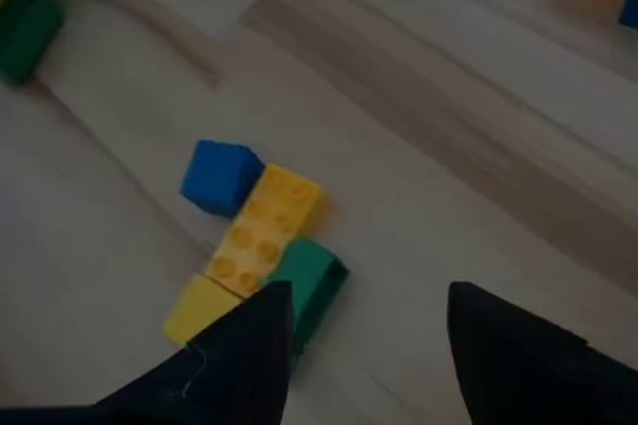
In a left-to-right mirrored copy of this picture, which half holds the green block at pixel [27, 22]: left or right? Answer: right
If you number the objects in this photo along a horizontal line so that the green block at pixel [27, 22] gets a smaller number than the yellow brick at pixel [284, 209], do you start counting from the left or right? Answer: left
If your eyes travel down the frame, which of the green block at pixel [27, 22] or the yellow brick at pixel [284, 209] is the final one they meet? Answer: the yellow brick
Using the usual image convention with the origin at the top-left corner, which has a smaller row index: the green block at pixel [27, 22] or the yellow brick at pixel [284, 209]? Answer: the green block
